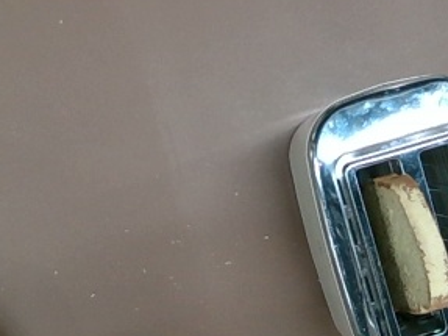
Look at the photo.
Is the bread @ (412, 244) nearer the camera than the spot at (83, 260) is? Yes or no?
Answer: Yes
In this picture, how far from the camera is the spot at (24, 270), in m? No need to be exact.
Answer: 0.64
Tell me which of the spot at (381, 145) and the spot at (294, 284) sits nearer to the lens.
Answer: spot at (381, 145)
The bread @ (412, 244) from the spot at (24, 270), distance, in m? No need to be exact.
Answer: 0.41
From this vantage point, how far off is the spot at (225, 183), in m? No need to be exact.
Answer: 0.64
How far is the spot at (211, 152) from where the picture was taken, in m? No need to be exact.
Answer: 0.64
What depth does the camera see the spot at (107, 16) at, in m? No need to be exact.
Answer: 0.64
